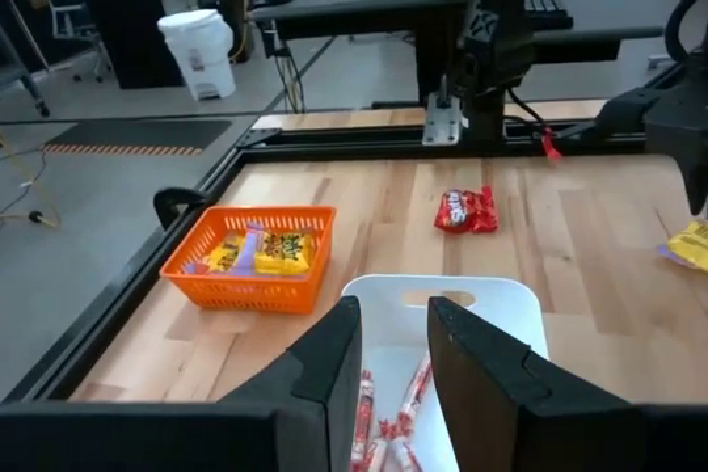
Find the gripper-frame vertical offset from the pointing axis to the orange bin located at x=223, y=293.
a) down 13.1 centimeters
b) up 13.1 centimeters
a
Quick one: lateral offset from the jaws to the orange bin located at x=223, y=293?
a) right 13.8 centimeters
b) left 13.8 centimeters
b
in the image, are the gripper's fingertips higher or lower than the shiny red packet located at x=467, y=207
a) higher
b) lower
b
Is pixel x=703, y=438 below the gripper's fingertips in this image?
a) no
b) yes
b
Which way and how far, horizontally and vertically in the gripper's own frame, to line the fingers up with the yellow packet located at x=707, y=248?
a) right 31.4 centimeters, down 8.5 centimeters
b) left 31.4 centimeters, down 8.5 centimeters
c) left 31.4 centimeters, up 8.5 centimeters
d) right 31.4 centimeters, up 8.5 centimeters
a
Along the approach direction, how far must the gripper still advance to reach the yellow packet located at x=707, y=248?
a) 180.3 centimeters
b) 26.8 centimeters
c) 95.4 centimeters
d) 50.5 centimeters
b
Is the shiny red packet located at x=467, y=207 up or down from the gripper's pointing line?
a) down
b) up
a
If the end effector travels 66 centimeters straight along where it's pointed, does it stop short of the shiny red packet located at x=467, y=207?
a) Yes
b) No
b
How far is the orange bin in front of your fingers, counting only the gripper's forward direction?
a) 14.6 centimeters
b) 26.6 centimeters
b
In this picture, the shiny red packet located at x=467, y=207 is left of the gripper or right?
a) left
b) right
b
